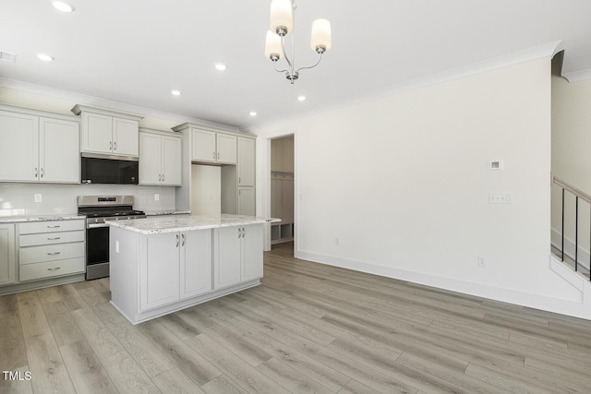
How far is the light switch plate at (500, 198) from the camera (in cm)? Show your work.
Edges: (488, 198), (510, 198)
Actual size: about 24.8 cm
Size in pixels = 510 - 488 = 22 px
Focal length: about 280 px
Depth = focal length * actual size / size in pixels = 280 * 24.8 / 22 = 315.6 cm
